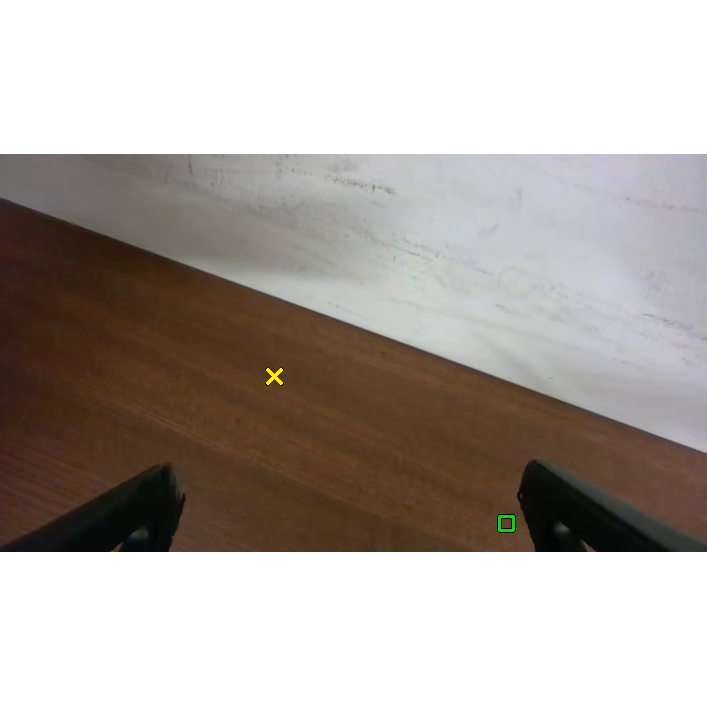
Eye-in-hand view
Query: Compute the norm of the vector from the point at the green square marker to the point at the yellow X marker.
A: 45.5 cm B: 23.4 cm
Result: B: 23.4 cm
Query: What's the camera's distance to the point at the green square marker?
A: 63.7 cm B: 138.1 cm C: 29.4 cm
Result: C: 29.4 cm
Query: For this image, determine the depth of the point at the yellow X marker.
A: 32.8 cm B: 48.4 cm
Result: A: 32.8 cm
